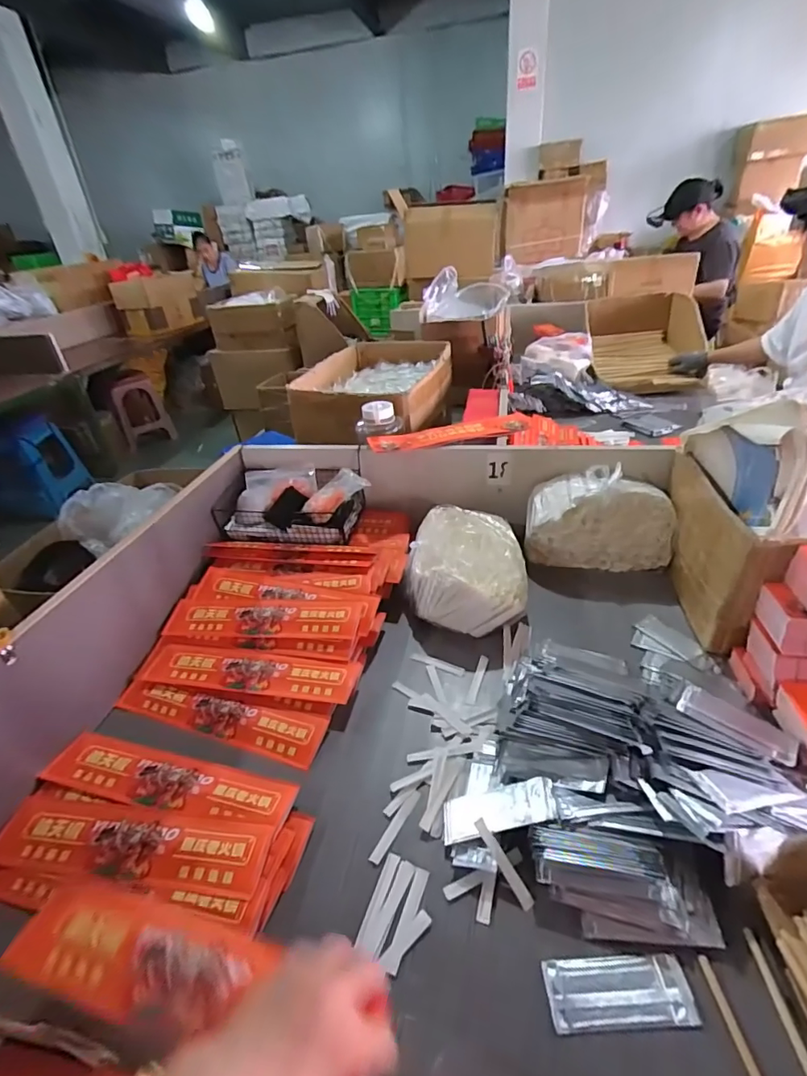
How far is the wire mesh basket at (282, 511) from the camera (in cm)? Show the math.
Opposite edges: (214, 507), (364, 507)
Physical size ≈ 30.8 cm
Apparent size = 364 - 214 = 150 px
Focal length ≈ 490 px
Distance from the camera = focal length * physical size / apparent size = 490 * 30.8 / 150 = 100.6 cm
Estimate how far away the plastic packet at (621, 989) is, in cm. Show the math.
Opposite edges: (546, 999), (692, 991)
Physical size ≈ 13.0 cm
Apparent size = sqrt((692 - 546)^2 + (999 - 991)^2) = 146 px
Distance from the camera = focal length * physical size / apparent size = 490 * 13.0 / 146 = 43.6 cm
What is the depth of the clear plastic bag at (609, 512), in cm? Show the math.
Opposite edges: (525, 518), (676, 518)
Physical size ≈ 28.5 cm
Apparent size = 676 - 525 = 151 px
Distance from the camera = focal length * physical size / apparent size = 490 * 28.5 / 151 = 92.5 cm
